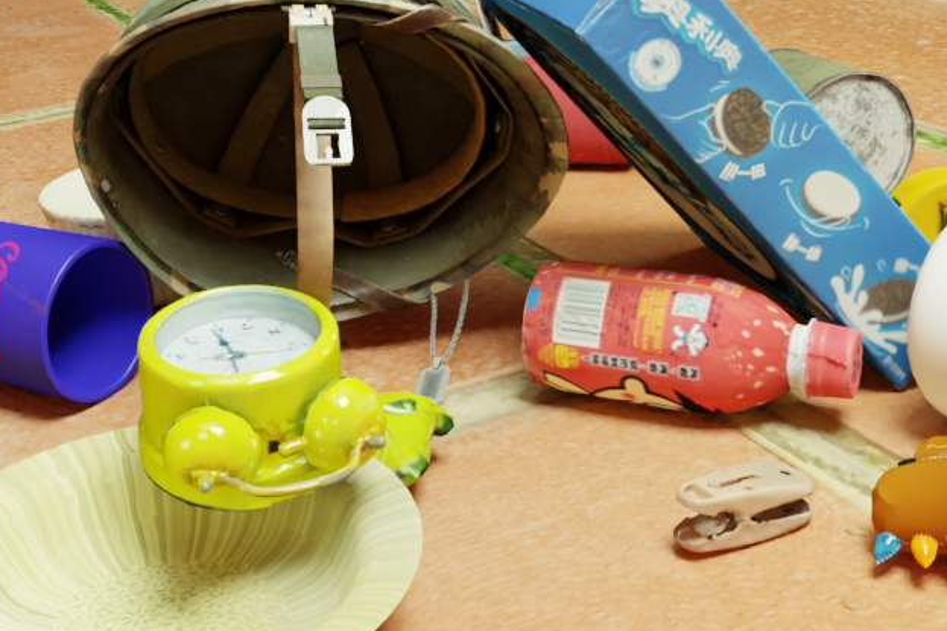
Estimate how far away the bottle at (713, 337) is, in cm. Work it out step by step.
Opposite edges: (520, 324), (863, 360)
Physical size: about 15.0 cm
Size in the image = sqrt((863 - 520)^2 + (360 - 324)^2) = 345 px
Focal length: about 1390 px
Depth = focal length * physical size / size in the image = 1390 * 15.0 / 345 = 60.4 cm
